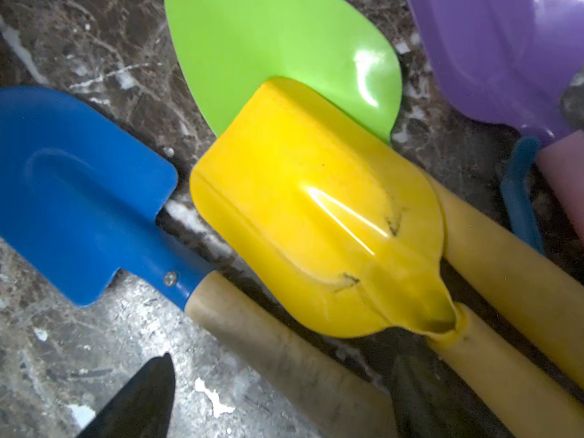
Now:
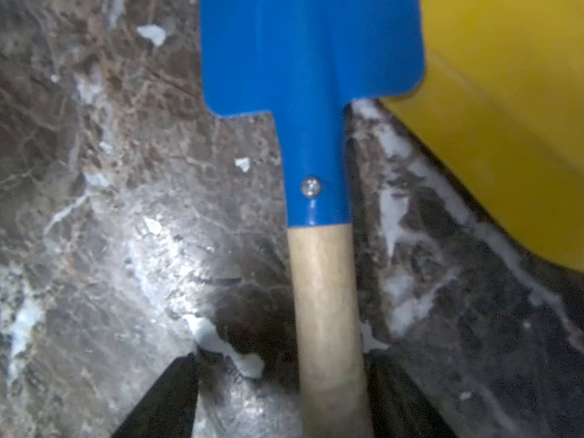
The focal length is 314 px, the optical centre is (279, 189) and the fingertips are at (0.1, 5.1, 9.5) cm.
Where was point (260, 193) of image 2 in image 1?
[123, 298]
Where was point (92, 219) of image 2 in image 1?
out of view
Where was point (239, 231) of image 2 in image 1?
[108, 330]
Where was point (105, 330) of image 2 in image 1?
[5, 427]
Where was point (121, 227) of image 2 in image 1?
[16, 339]
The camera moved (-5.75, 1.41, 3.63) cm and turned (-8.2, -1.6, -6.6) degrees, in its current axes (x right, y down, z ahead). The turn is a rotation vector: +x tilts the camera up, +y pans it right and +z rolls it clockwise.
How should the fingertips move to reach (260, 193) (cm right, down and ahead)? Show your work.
Same point in image 1: (123, 298)
Lens distortion: small
With the camera's turn undone = (123, 298) rotated by (8.2, 1.6, 6.6) degrees = (130, 232)
Shift in x = 130 - 260 = -130 px
Pixels from centre = 130 - 279 = -149 px
Depth = (focal length * move right - pixels from centre * move ahead) / shift = (314 * (-5.75) - (-149) * 3.63) / (-130) = (-1805.5 - (-540.87)) / (-130) = -1264.63 / (-130) = 9.7 cm
Right of the camera = (x - centre x) * depth / focal length = (260 - 279) * 9.7 / 314 = -0.6 cm
Down from the camera = (y - centre y) * depth / focal length = (193 - 189) * 9.7 / 314 = 0.1 cm
From the fingertips = (right, down, depth) - fingertips = (-0.6, 0.1, 9.7) - (0.1, 5.1, 9.5) = (-0.7, -5.0, 0.2) cm
Would closing now pinch that exact spot? no
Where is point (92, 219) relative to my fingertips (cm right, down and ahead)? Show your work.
Same point in image 1: out of view, so can't triangulate
Estimated depth ≈ 10.0 cm
Right of the camera = (x - centre x) * depth / focal length = (92 - 279) * 10.0 / 314 = -6.0 cm
Down from the camera = (y - centre y) * depth / focal length = (219 - 189) * 10.0 / 314 = 1.0 cm
From the fingertips = (right, down, depth) - fingertips = (-6.0, 1.0, 10.0) - (0.1, 5.1, 9.5) = (-6.1, -4.1, 0.5) cm
Would closing now pinch that exact spot? no
